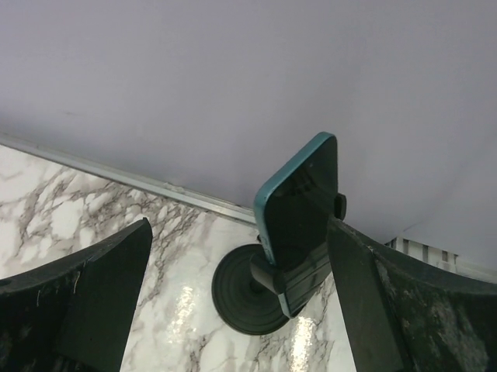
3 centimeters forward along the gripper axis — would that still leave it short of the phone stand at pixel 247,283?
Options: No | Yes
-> Yes
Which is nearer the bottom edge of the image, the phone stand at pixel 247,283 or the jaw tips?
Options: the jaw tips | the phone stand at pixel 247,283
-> the phone stand at pixel 247,283
